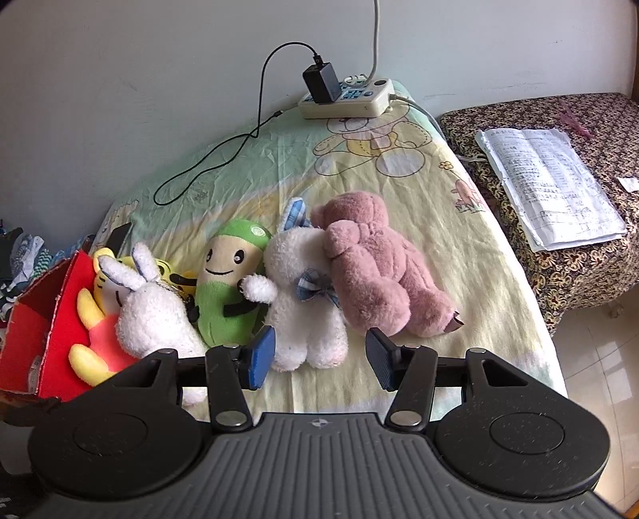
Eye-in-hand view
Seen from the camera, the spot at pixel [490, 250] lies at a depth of 25.2 centimetres.
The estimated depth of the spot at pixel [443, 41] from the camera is 46.2 centimetres.
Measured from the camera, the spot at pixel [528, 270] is 38.3 centimetres away.
